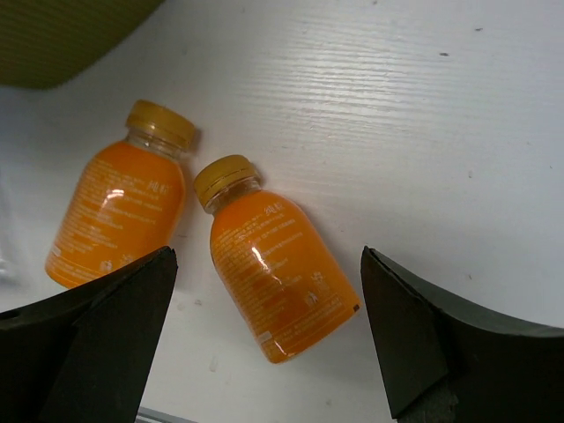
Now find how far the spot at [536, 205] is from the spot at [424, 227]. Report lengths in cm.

They're about 6.6 cm apart.

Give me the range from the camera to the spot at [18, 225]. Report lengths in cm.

Estimated at 27.9 cm.

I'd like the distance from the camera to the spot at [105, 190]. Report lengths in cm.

Approximately 19.1 cm.

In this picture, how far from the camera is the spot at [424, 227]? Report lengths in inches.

Depth: 8.7 in.

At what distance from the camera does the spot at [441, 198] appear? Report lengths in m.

Looks like 0.217 m.

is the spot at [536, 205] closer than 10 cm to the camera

nope

